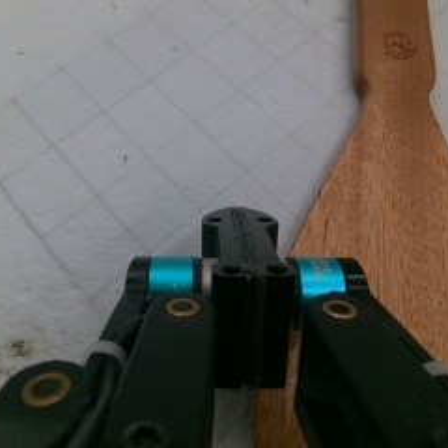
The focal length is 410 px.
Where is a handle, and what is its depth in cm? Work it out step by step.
Location: (394, 56)
Edges: (357, 50), (432, 50)
Apparent size = 432 − 357 = 75 px
True size ≈ 2.4 cm
Depth = focal length × true size / apparent size = 410 × 2.4 / 75 = 13.1 cm
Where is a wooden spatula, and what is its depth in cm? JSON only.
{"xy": [400, 217], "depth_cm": 11.6}
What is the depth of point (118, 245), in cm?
11.7
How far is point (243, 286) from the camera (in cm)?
7.2
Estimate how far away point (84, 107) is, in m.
0.135
